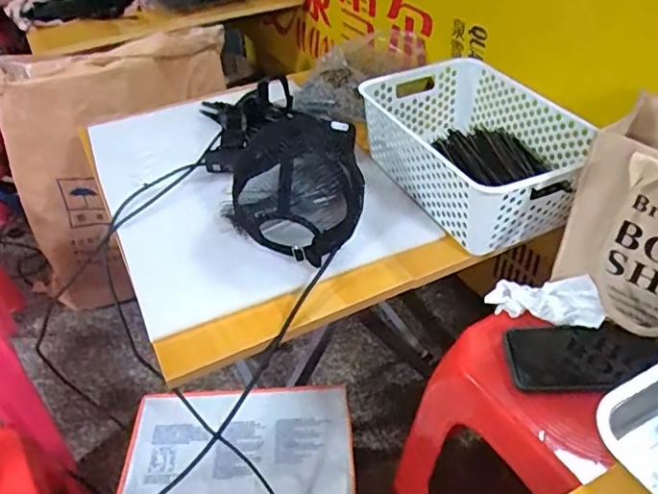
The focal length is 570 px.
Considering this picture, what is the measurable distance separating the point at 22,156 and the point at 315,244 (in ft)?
2.40

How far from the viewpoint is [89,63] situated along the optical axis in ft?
3.37

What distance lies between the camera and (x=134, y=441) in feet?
2.84

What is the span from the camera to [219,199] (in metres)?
0.78

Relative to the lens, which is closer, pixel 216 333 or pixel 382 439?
pixel 216 333

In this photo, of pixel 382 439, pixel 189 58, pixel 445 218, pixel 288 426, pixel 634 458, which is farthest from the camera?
pixel 189 58

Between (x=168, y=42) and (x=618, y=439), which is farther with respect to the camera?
(x=168, y=42)

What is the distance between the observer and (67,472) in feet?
3.37

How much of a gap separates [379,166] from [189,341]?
394 millimetres

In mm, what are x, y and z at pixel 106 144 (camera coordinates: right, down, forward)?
(-342, -157, 876)

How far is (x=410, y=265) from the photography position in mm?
697

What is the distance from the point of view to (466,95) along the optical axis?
0.89 m

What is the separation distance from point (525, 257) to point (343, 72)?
0.49m

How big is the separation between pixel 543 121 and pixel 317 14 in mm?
695

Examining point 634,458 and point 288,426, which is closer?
point 634,458

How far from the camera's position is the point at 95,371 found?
118.0cm

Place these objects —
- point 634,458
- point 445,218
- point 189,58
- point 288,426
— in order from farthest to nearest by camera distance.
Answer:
1. point 189,58
2. point 288,426
3. point 445,218
4. point 634,458

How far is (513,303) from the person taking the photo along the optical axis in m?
0.65

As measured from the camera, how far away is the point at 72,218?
3.875ft

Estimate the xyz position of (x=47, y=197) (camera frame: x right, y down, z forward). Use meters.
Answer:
(-0.571, -0.100, 1.160)

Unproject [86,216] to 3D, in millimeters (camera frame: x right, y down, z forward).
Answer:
(-496, -62, 1171)

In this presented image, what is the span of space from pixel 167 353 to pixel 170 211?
0.714ft

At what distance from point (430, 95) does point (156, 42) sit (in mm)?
565
